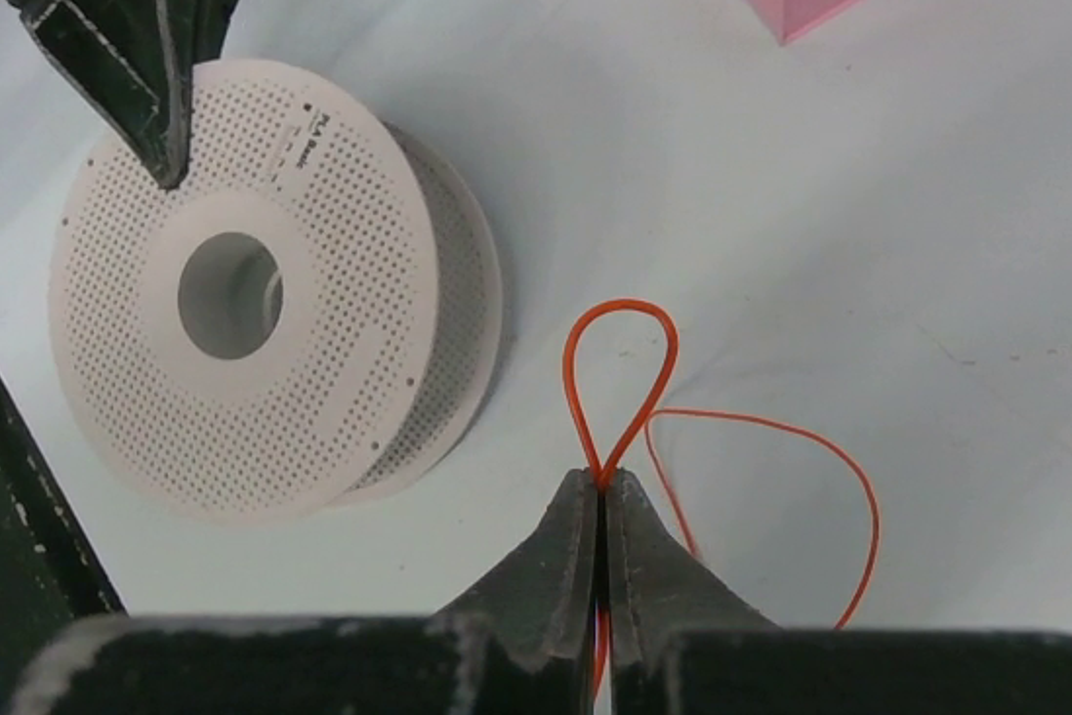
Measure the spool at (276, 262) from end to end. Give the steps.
Physical size ≈ 19.4 cm
Edges: (276, 63), (276, 518)
Apparent size = 518 - 63 = 455 px
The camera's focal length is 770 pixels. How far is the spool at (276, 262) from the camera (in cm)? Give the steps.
Depth = focal length · physical size / apparent size = 770 · 19.4 / 455 = 32.8 cm
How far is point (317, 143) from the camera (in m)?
0.324
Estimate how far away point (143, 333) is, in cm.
34.8
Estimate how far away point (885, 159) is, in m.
0.368
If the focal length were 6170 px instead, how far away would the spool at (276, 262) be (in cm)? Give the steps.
Depth = focal length · physical size / apparent size = 6170 · 19.4 / 455 = 263.1 cm
